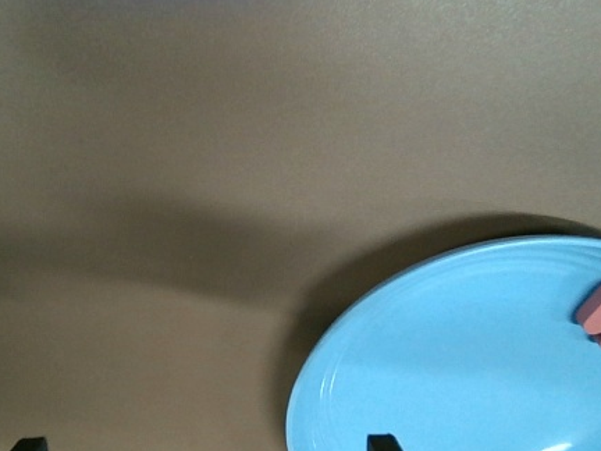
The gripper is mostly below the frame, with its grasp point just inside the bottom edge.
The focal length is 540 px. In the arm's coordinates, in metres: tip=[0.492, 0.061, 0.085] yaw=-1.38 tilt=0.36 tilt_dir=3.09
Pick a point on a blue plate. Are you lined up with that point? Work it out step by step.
Blue plate: pixel (465, 400)
Where the gripper would land: (236, 291)
Gap right in the picture ≈ 0.111 m
Gap up in the picture ≈ -0.055 m
Picture right, in the arm's axes = (cos(yaw), sin(yaw)) = (cos(-1.38), sin(-1.38)) = (0.190, -0.982)
Picture up, in the arm's axes = (-sin(yaw), cos(yaw)) = (0.982, 0.190)
Move = gap right × picture right + gap up × picture up = 0.111 × (0.190, -0.982) + (-0.055) × (0.982, 0.190) = (-0.033, -0.119) m
Target = tip + move = (0.492, 0.061) + (-0.033, -0.119) = (0.459, -0.058) m
Length of the move = √((-0.033)² + (-0.119)²) = 0.123 m
Lined up (within 0.02 m)? 0.123 ≥ 0.02, so no
